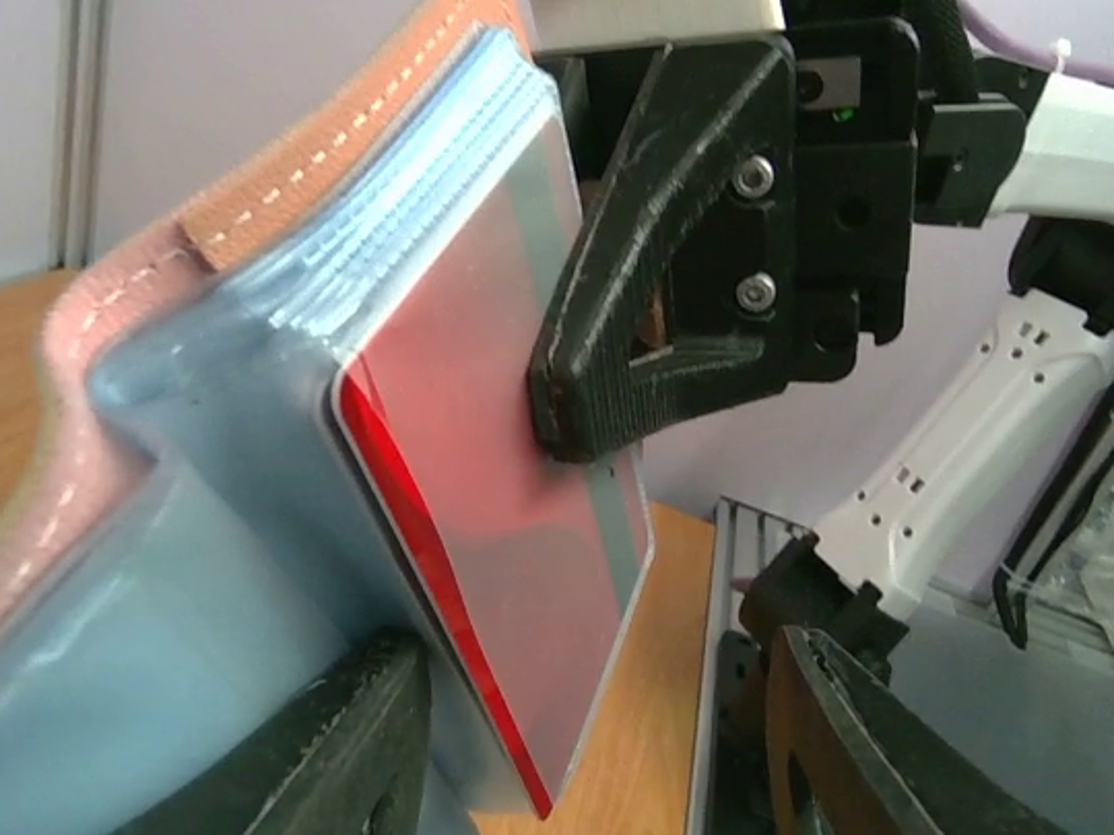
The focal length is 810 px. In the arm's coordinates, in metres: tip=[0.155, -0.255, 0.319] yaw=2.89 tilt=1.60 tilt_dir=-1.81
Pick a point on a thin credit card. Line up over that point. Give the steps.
Thin credit card: pixel (527, 547)
Where the gripper would land: (565, 749)
Offset right in the image ≈ -0.011 m
Offset up in the image ≈ 0.004 m
Image right, in the arm's axes = (cos(yaw), sin(yaw)) = (cos(2.89), sin(2.89)) = (-0.969, 0.249)
Image up, in the arm's axes = (-sin(yaw), cos(yaw)) = (-0.249, -0.969)
Move = offset right · image right + offset up · image up = -0.011 · (-0.969, 0.249) + 0.004 · (-0.249, -0.969) = (0.010, -0.007) m
New position = tip + move = (0.155, -0.255) + (0.010, -0.007) = (0.165, -0.262) m
Length of the move = √(0.010² + (-0.007)²) = 0.012 m
Lined up before the move (within 0.02 m)? 0.012 < 0.02, so yes
